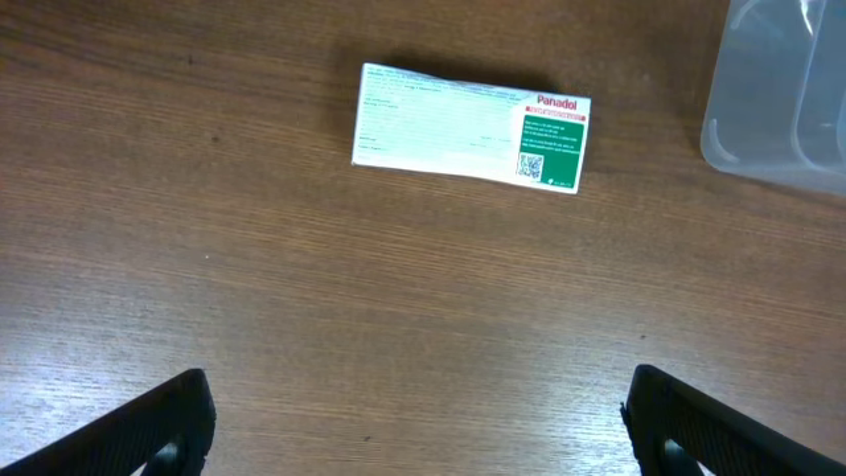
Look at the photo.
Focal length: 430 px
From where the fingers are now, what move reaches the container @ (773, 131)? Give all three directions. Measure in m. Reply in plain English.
I'd say 0.168 m right, 0.029 m up and 0.135 m forward.
